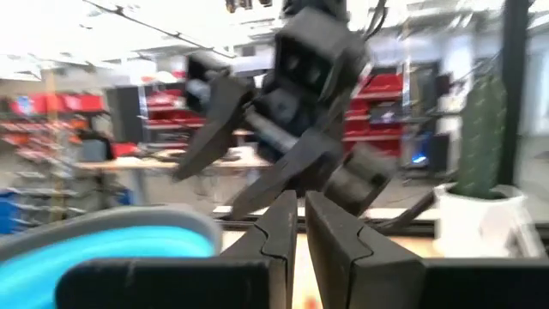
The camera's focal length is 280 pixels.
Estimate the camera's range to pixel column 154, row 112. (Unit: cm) around 525.6cm
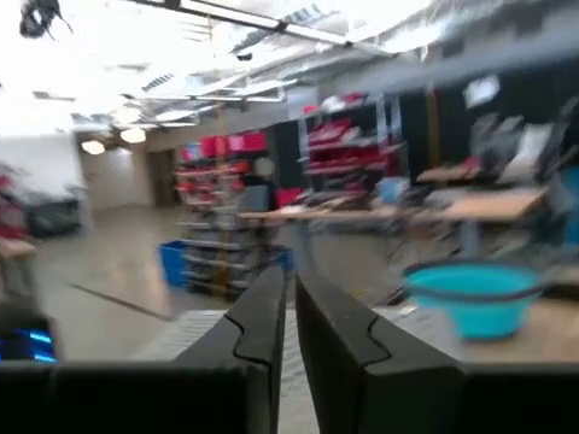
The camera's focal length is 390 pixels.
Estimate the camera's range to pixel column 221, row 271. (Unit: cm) around 343.0cm
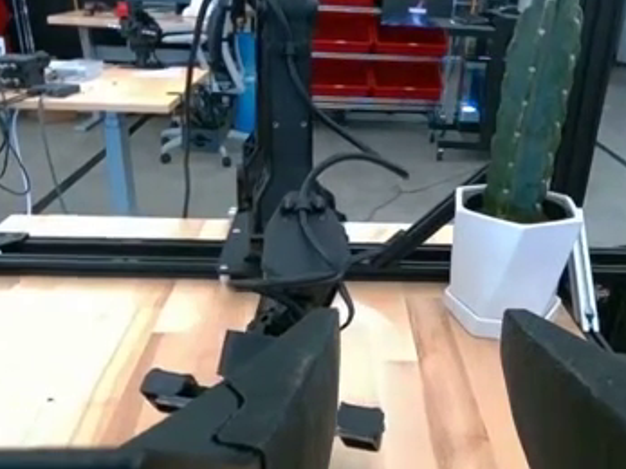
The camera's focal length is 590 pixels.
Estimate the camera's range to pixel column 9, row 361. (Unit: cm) around 59.6cm
